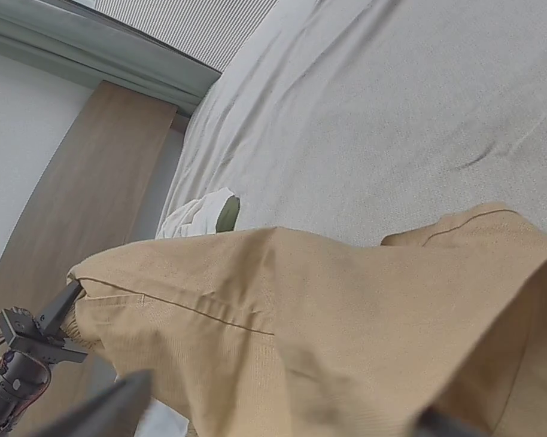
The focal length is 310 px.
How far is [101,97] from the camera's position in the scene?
47.62 inches

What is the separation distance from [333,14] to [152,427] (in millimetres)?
758

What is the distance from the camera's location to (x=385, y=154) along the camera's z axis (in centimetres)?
27.0

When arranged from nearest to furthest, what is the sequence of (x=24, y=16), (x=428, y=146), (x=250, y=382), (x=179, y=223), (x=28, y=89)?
(x=250, y=382) → (x=428, y=146) → (x=179, y=223) → (x=24, y=16) → (x=28, y=89)

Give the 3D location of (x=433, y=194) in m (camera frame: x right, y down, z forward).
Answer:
(0.117, -0.017, 0.213)

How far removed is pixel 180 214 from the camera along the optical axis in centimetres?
64.8

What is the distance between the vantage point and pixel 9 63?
3.481 feet

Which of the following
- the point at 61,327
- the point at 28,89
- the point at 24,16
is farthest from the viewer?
the point at 28,89

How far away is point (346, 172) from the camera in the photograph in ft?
1.02

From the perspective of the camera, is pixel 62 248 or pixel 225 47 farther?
pixel 225 47

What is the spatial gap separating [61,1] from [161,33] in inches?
19.25

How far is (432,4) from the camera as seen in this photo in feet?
0.88

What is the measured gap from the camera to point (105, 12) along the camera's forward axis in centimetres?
108.0

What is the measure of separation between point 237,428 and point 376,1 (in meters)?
0.49

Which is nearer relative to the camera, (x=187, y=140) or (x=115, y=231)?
(x=115, y=231)

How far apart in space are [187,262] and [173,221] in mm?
441

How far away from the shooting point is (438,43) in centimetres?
24.7

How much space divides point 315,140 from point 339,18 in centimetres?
23.5

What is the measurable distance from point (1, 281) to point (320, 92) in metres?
1.05

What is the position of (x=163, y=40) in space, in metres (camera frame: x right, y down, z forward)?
(-0.481, -0.792, 1.203)

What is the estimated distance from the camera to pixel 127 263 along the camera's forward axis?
240 millimetres

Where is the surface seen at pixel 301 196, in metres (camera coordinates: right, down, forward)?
(0.034, -0.026, 0.370)

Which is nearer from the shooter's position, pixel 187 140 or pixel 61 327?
pixel 61 327
